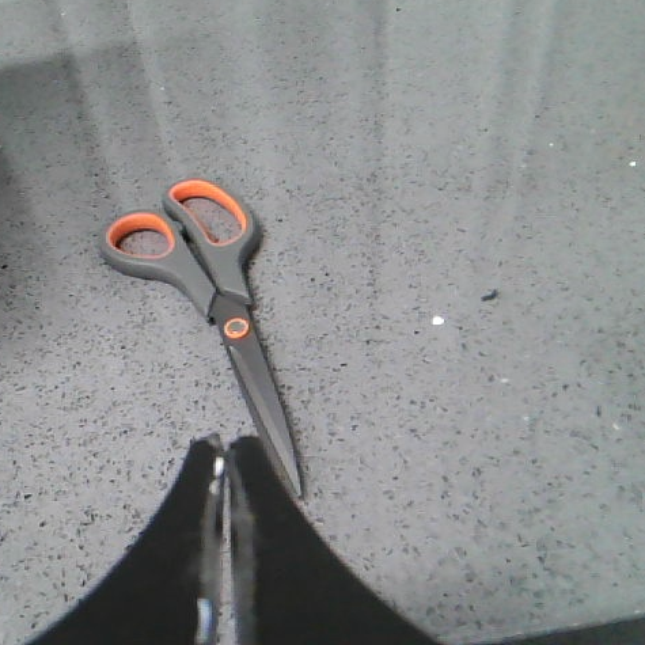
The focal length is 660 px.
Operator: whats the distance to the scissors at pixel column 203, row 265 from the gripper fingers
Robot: The fingertips are 22cm from the scissors at pixel column 203, row 265.
